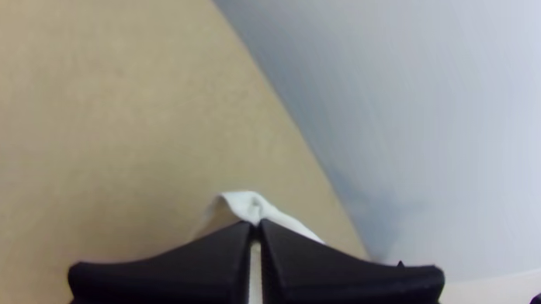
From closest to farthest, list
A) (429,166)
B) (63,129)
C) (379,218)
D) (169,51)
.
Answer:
(63,129) < (169,51) < (429,166) < (379,218)

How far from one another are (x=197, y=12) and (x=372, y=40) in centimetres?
30.0

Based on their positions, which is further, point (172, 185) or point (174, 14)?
point (174, 14)

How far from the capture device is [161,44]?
25.6 centimetres

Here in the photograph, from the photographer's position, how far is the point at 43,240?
135mm

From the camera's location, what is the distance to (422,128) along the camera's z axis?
508mm

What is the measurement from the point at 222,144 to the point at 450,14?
16.70 inches

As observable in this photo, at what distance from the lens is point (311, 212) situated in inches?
17.86

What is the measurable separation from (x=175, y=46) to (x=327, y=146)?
0.454 m

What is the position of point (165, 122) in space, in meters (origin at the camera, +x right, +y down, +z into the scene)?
(-0.102, -0.030, 0.248)

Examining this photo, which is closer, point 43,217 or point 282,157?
point 43,217

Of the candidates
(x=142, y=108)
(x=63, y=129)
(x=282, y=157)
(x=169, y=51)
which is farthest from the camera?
(x=282, y=157)

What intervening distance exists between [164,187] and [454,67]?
0.503m

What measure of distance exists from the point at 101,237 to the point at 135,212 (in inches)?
1.55

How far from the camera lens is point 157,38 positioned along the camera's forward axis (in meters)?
0.252

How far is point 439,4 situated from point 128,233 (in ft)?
1.726

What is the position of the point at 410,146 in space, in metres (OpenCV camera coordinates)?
(0.320, -0.013, 0.554)

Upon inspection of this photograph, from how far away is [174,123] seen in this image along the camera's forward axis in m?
0.257

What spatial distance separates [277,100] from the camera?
422mm

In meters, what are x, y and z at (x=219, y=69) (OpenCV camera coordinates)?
(-0.064, -0.105, 0.323)

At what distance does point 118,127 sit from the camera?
20.5cm

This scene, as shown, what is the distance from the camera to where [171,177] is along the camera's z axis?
244 millimetres
